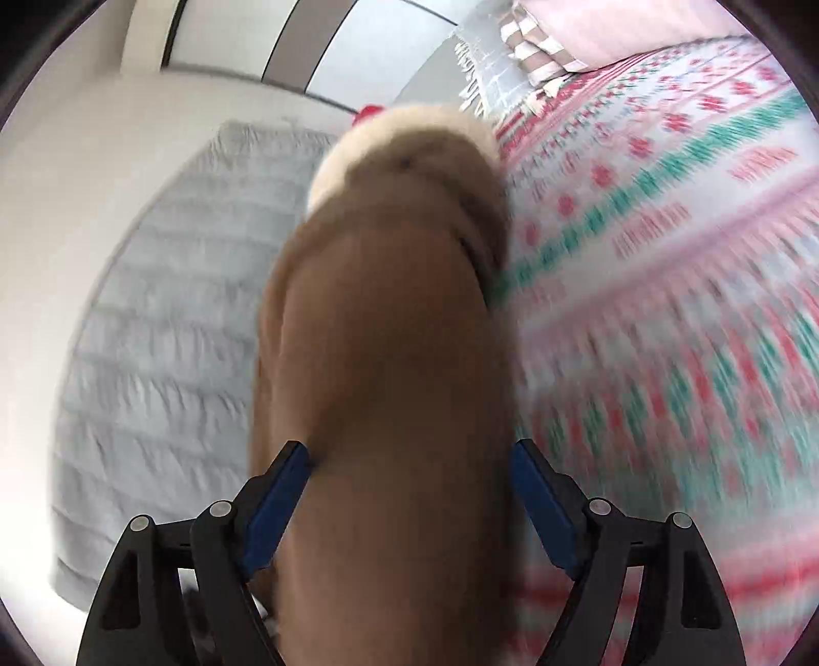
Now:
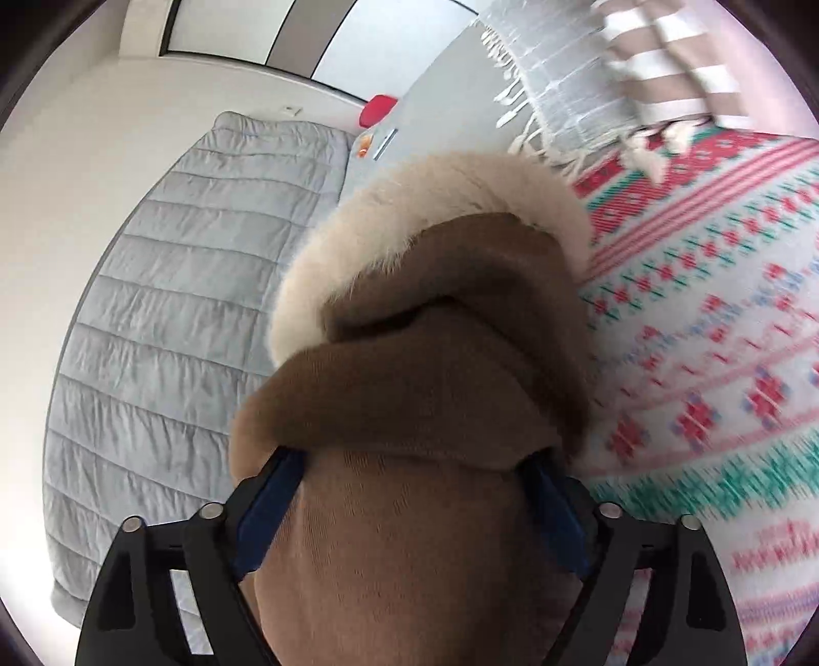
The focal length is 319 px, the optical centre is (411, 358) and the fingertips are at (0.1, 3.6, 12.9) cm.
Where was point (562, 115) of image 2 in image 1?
[496, 95]
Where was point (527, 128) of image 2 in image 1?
[477, 109]
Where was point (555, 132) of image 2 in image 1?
[491, 107]
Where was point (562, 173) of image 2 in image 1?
[492, 127]
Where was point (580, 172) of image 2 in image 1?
[501, 124]
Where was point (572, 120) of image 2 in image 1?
[501, 97]
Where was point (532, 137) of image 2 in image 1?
[478, 114]
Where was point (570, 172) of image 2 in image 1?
[496, 125]
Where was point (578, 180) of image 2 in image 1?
[500, 129]
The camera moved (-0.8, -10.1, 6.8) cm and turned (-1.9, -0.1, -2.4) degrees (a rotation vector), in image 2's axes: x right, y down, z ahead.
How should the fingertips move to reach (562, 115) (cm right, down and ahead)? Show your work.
Same point in image 1: (496, 95)
Lens distortion: too large to triangulate
Estimated depth ≈ 15.6 cm
Right of the camera ≈ 10.7 cm
Down from the camera ≈ -17.2 cm
From the fingertips = (right, down, depth) - fingertips = (10.7, -17.2, 15.6) - (0.1, 3.6, 12.9) = (10.6, -20.8, 2.7) cm
Between the fingers? no
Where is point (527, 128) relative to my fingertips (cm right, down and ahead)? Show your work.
Same point in image 1: (477, 109)
Lens distortion: too large to triangulate
Estimated depth ≈ 18.9 cm
Right of the camera ≈ 9.2 cm
Down from the camera ≈ -18.1 cm
From the fingertips = (right, down, depth) - fingertips = (9.2, -18.1, 18.9) - (0.1, 3.6, 12.9) = (9.1, -21.7, 6.0) cm
Between the fingers? no
